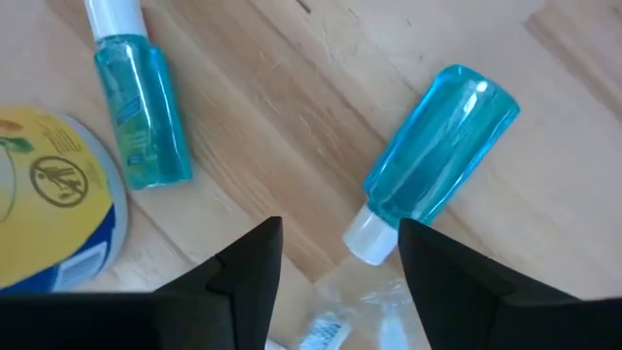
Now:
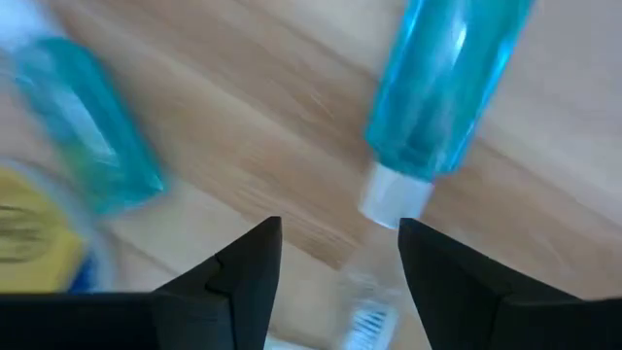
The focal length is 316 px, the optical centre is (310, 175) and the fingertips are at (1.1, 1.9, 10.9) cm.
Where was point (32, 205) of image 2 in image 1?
[78, 160]
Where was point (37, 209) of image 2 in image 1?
[81, 164]
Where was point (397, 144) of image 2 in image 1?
[384, 195]
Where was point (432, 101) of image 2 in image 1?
[421, 169]
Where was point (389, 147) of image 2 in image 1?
[377, 196]
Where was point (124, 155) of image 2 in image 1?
[165, 142]
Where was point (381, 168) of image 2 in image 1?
[366, 209]
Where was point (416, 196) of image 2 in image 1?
[389, 239]
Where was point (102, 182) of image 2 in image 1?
[140, 159]
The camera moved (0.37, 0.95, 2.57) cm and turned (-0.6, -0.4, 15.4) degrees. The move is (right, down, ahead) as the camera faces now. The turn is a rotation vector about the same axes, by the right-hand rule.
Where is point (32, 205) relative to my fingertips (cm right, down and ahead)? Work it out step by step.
Same point in image 1: (78, 160)
Lens distortion: small
Corrected for the turn = (78, 160) rotated by (0.6, 0.4, -15.4) degrees = (85, 218)
Parallax in x = 85 - 32 = 53 px
Pixels from centre = 85 - 310 = -225 px
Depth = (focal length × move right - pixels from centre × move ahead) / parallax = (316 × 0.37 - (-225) × 2.57) / 53 = (116.92 - (-578.25)) / 53 = 695.17 / 53 = 13.1 cm
Right of the camera ≈ -11.7 cm
Down from the camera ≈ 1.2 cm
From the fingertips = (right, down, depth) - fingertips = (-11.7, 1.2, 13.1) - (1.1, 1.9, 10.9) = (-12.8, -0.7, 2.2) cm
Between the fingers? no
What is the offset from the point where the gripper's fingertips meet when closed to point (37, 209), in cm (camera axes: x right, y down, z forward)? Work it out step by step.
Same point in image 1: (81, 164)
Lens distortion: small
Corrected for the turn = (81, 164) rotated by (0.6, 0.4, -15.4) degrees = (89, 221)
Parallax in x = 89 - 37 = 52 px
Pixels from centre = 89 - 310 = -221 px
Depth = (focal length × move right - pixels from centre × move ahead) / parallax = (316 × 0.37 - (-221) × 2.57) / 52 = (116.92 - (-567.97)) / 52 = 684.89 / 52 = 13.2 cm
Right of the camera ≈ -11.6 cm
Down from the camera ≈ 1.4 cm
From the fingertips = (right, down, depth) - fingertips = (-11.6, 1.4, 13.2) - (1.1, 1.9, 10.9) = (-12.7, -0.5, 2.3) cm
Between the fingers? no
